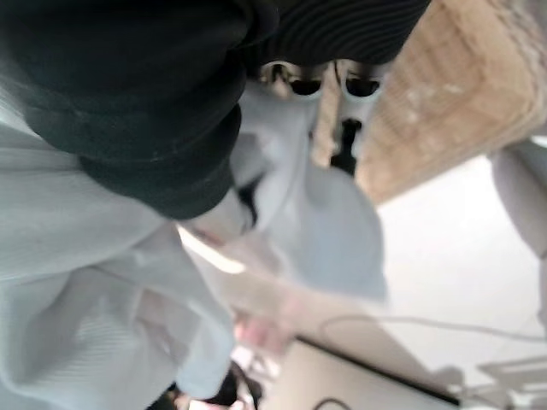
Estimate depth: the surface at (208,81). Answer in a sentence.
It's roughly 62 millimetres from the lens.
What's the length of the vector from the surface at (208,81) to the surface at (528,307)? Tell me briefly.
Roughly 715 millimetres in a straight line.
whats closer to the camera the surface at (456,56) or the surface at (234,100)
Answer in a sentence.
The surface at (234,100) is closest.
